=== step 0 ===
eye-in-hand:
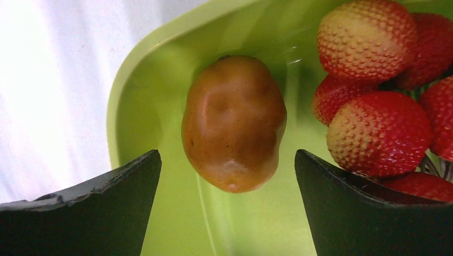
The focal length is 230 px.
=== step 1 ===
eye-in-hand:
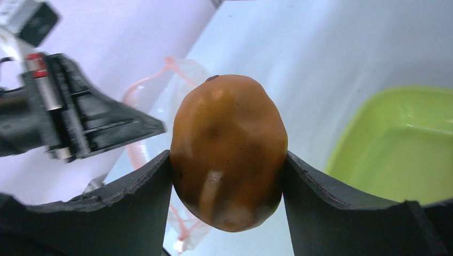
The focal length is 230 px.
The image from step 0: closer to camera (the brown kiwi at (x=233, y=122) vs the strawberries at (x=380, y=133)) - the strawberries
